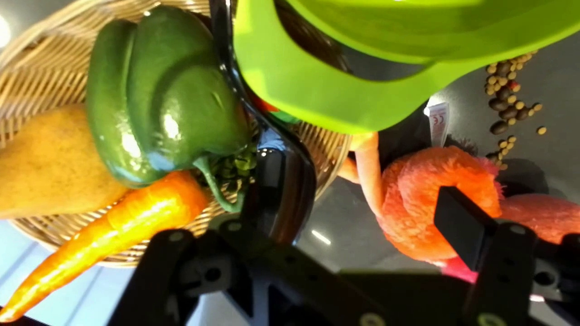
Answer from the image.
point [311, 289] or point [143, 49] farther away:
point [143, 49]
depth reading for point [212, 95]:
15.5 centimetres
estimated depth of point [302, 265]:
9.0 centimetres
depth of point [277, 263]:
9.0 centimetres
point [547, 61] range from camera:
22.7 centimetres
range to point [130, 170]:
16.1 centimetres
